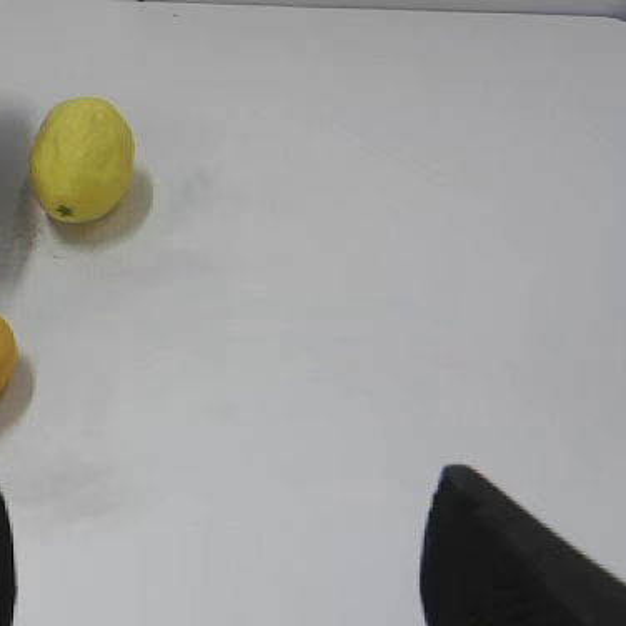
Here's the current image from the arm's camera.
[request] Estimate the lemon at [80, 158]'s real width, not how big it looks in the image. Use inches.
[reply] 2.3
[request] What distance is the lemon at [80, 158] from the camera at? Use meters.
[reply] 0.463
